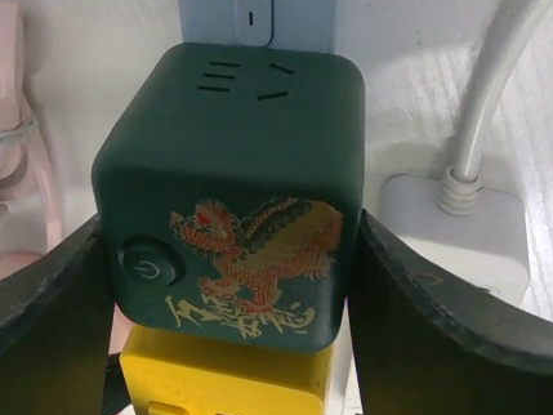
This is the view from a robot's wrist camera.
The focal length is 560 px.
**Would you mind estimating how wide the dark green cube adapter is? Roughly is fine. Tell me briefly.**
I'd estimate 5 centimetres.

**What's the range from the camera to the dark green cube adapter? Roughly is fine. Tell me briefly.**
I'd estimate 11 centimetres.

